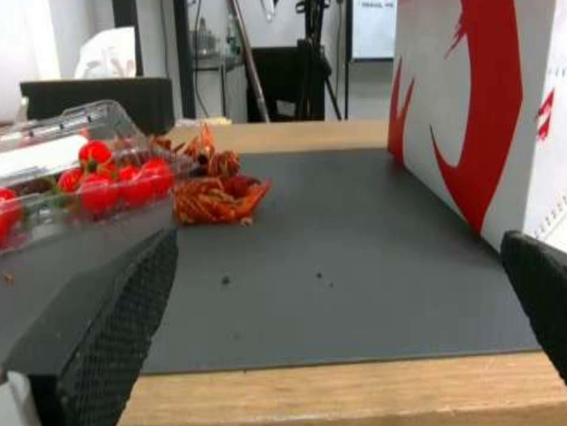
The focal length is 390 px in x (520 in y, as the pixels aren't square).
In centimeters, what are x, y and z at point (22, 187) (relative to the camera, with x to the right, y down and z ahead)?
(-24.9, -1.8, 38.6)

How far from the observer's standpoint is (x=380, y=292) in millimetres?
244

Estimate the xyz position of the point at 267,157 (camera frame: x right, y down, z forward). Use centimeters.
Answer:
(-2.3, -5.8, 55.7)

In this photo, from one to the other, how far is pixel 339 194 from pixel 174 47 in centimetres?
114.4

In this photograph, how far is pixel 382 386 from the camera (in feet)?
0.582

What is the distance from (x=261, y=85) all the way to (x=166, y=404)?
101.11 inches

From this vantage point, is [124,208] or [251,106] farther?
[251,106]

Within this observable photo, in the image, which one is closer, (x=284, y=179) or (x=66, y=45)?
(x=284, y=179)

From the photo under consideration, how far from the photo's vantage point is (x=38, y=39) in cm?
75.1

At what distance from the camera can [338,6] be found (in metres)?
2.458

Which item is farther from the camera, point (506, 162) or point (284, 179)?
point (284, 179)

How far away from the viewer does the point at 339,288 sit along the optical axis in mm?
250

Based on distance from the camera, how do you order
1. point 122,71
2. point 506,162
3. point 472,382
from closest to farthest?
point 472,382, point 506,162, point 122,71

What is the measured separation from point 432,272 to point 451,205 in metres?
0.103

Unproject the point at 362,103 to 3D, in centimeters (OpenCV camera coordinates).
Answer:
(57.8, -59.9, 285.6)

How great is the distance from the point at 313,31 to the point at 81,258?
193.4 cm

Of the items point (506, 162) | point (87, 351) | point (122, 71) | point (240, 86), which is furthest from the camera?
point (240, 86)

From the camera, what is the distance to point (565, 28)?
0.218 m

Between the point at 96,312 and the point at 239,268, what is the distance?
0.199 meters

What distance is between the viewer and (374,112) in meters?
2.877

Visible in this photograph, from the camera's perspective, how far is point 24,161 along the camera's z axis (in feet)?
1.418

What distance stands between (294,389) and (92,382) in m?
0.116

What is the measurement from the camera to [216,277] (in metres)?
0.271
